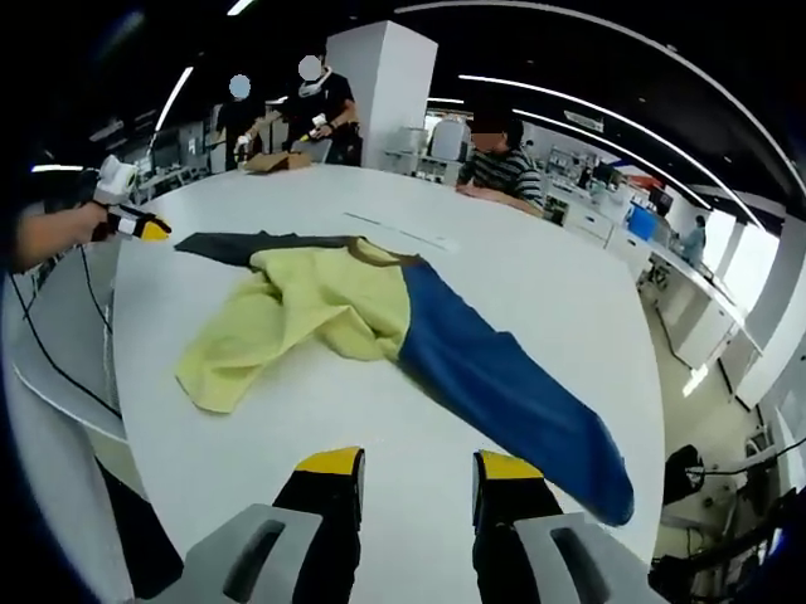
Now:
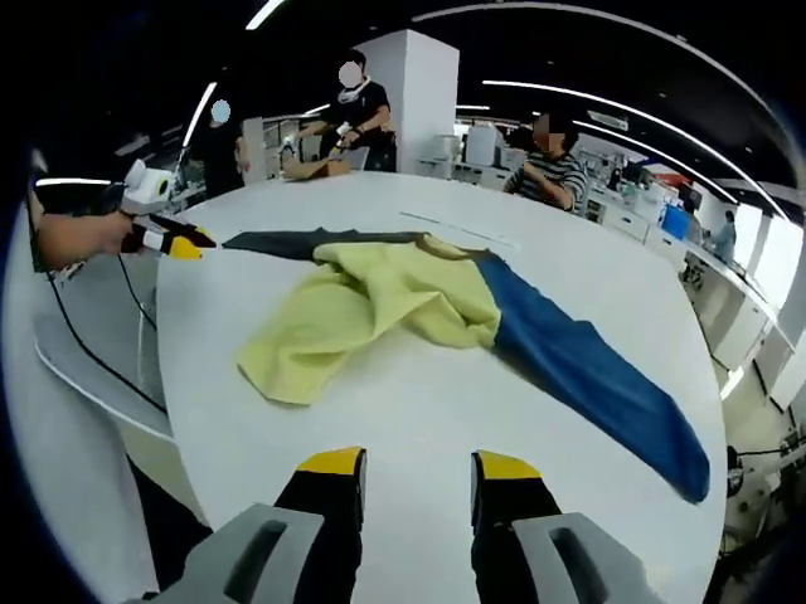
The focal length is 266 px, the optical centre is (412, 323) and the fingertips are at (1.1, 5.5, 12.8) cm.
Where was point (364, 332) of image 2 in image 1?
[275, 347]
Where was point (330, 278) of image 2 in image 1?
[259, 288]
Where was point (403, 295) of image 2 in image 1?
[317, 308]
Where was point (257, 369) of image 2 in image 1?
[190, 379]
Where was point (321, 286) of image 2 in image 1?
[252, 295]
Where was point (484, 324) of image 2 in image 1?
[390, 337]
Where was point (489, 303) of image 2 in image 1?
[401, 316]
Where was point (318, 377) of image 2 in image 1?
[236, 388]
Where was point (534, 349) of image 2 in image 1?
[438, 365]
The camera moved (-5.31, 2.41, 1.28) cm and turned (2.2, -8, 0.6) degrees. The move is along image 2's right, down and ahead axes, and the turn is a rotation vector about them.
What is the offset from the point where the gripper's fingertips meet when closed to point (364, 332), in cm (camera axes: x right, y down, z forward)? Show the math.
Match in image 1: (275, 347)
Lens distortion: too large to triangulate
Depth ≈ 22.0 cm
Right of the camera = (x − centre x) × depth ÷ focal length = (364 − 412) × 22.0 ÷ 266 = -4.0 cm
Down from the camera = (y − centre y) × depth ÷ focal length = (332 − 323) × 22.0 ÷ 266 = 0.7 cm
Offset = (right, down, depth) − fingertips = (-4.0, 0.7, 22.0) − (1.1, 5.5, 12.8) = (-5.1, -4.8, 9.2) cm
Is that point where the fingertips would close? no
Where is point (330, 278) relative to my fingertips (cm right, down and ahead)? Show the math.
Match in image 1: (259, 288)
Lens distortion: too large to triangulate
Depth ≈ 31.4 cm
Right of the camera ≈ -10.1 cm
Down from the camera ≈ -5.5 cm
Offset = (right, down, depth) − fingertips = (-10.1, -5.5, 31.4) − (1.1, 5.5, 12.8) = (-11.2, -11.0, 18.6) cm
Is that point where the fingertips would close? no
